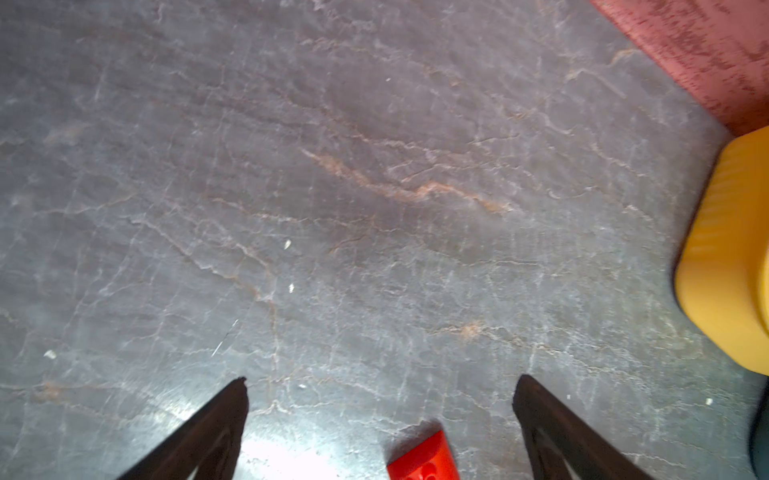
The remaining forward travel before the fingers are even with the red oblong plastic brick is 38 millimetres.
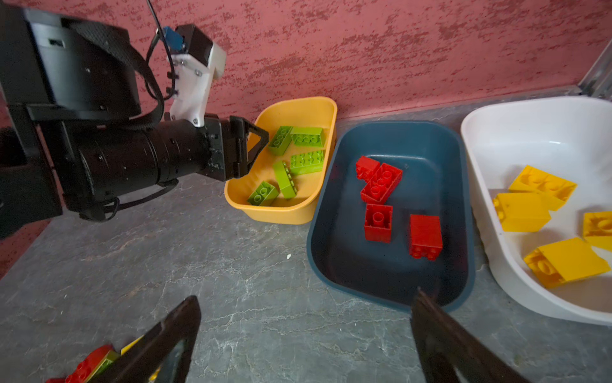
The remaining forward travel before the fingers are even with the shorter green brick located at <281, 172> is 282 millimetres.
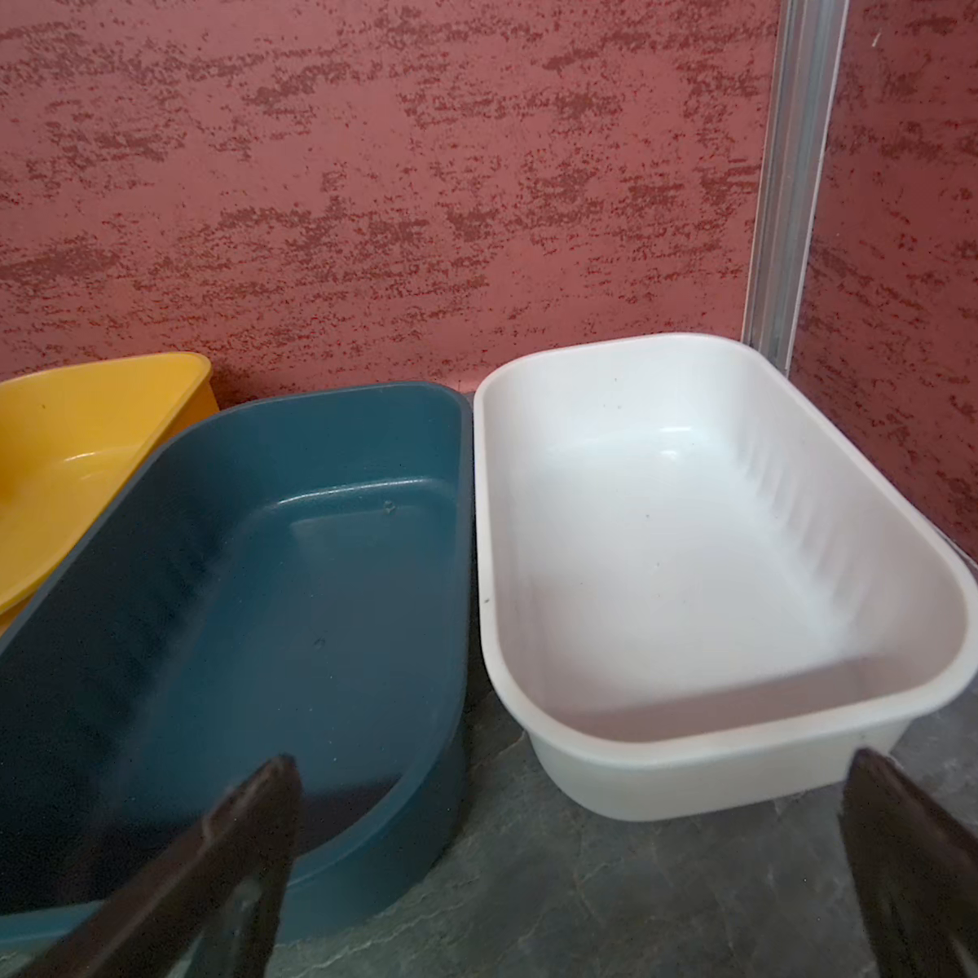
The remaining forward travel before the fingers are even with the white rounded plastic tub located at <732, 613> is 138 millimetres.
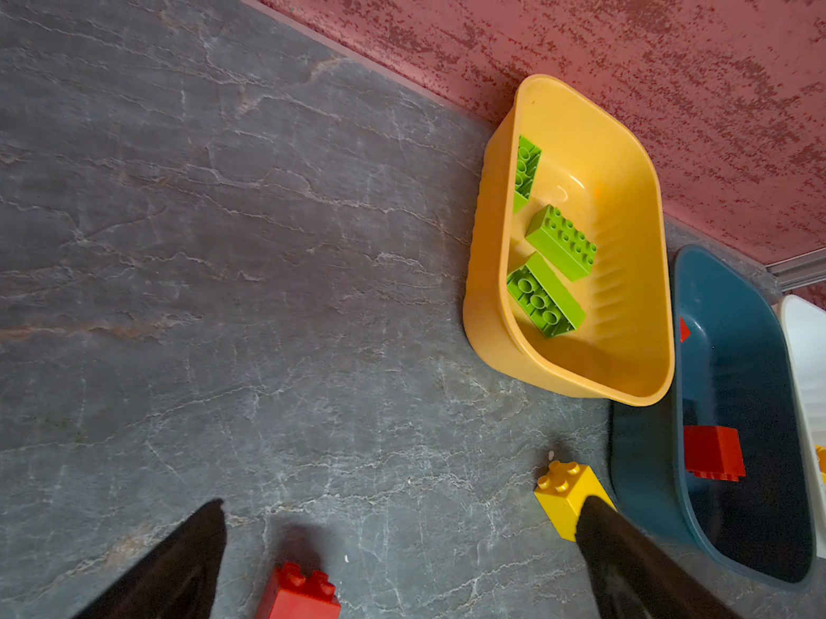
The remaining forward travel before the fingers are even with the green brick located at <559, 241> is 250 millimetres.
